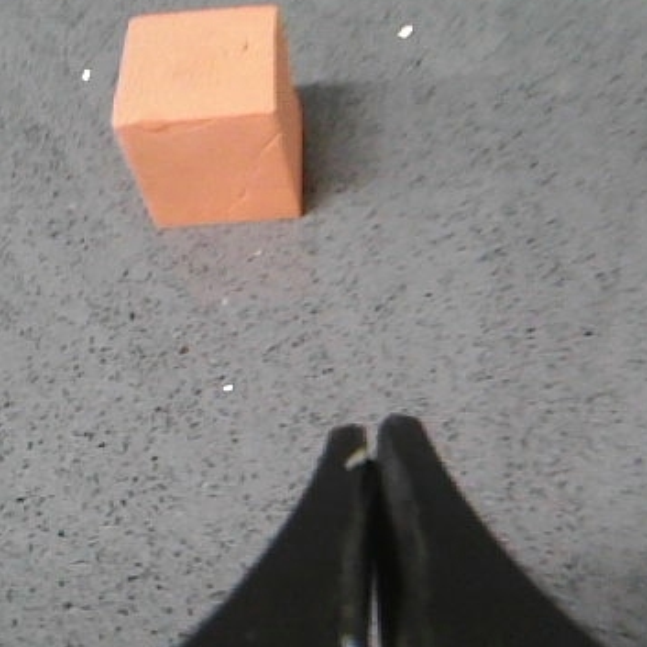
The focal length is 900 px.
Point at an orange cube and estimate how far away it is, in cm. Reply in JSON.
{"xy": [204, 105], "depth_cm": 32.5}
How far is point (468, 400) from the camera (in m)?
0.315
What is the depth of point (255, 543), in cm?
29.1
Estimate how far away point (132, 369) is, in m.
0.332
